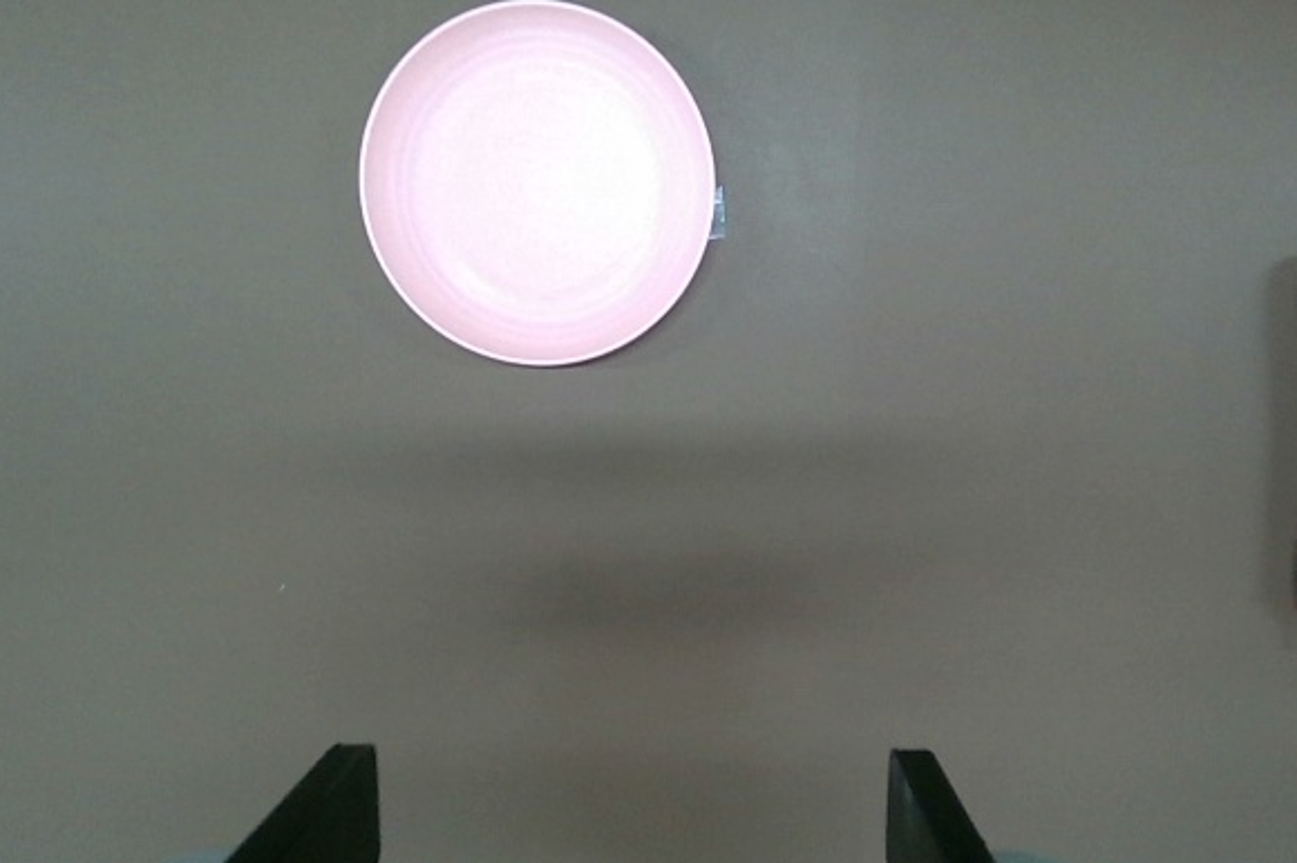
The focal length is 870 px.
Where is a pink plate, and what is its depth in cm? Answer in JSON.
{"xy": [537, 162], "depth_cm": 49.7}
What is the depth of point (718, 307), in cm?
51.8
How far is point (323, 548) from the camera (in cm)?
53.8
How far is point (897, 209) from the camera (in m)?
0.510
